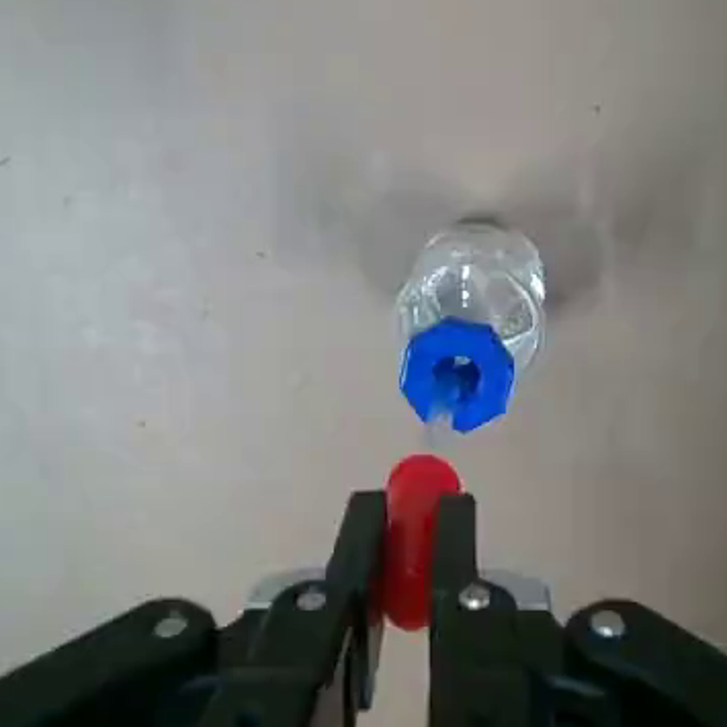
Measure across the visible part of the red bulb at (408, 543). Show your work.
Actual size ≈ 3.3 cm
Endpoints: (389, 619), (432, 455)
Apparent size = √((432 − 389)² + (619 − 455)²) = 170 px
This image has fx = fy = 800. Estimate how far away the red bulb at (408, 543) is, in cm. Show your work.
Depth = focal length × actual size / apparent size = 800 × 3.3 / 170 = 15.5 cm
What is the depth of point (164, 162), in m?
0.345
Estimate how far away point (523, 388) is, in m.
0.355
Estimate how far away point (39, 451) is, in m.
0.392
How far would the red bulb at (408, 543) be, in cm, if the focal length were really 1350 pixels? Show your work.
Depth = focal length × actual size / apparent size = 1350 × 3.3 / 170 = 26.2 cm
